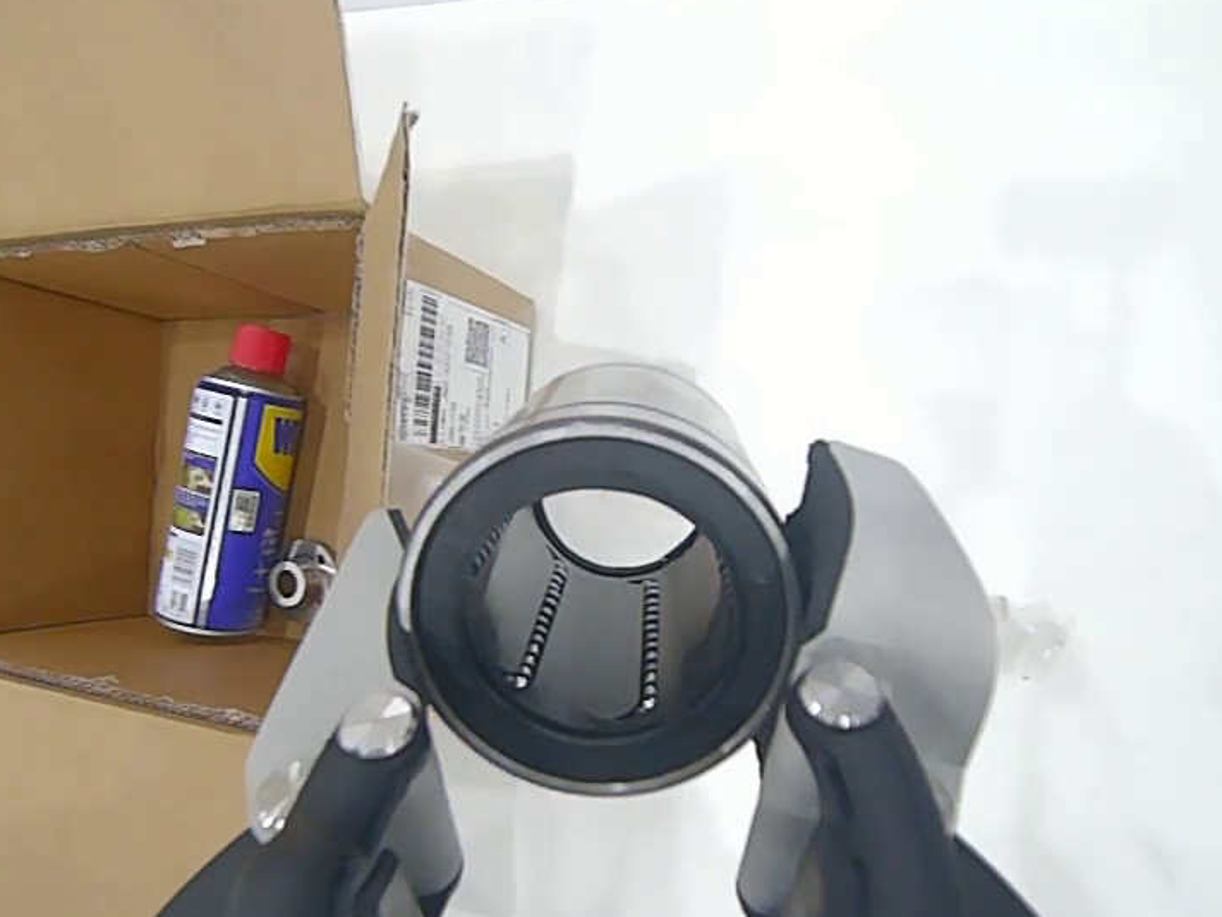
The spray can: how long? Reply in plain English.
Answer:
The physical length of the spray can comes to roughly 8in.
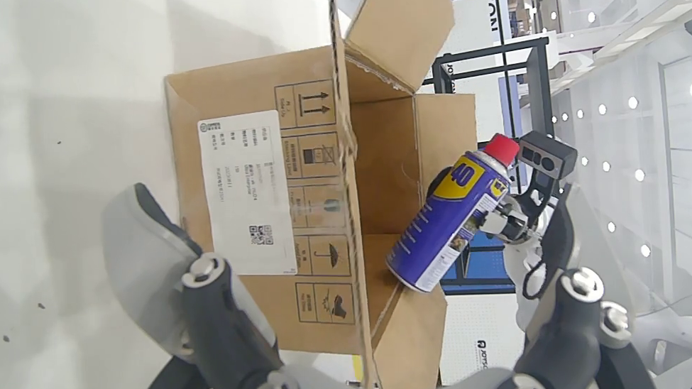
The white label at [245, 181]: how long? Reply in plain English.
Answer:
The physical length of the white label at [245, 181] comes to roughly 5in.
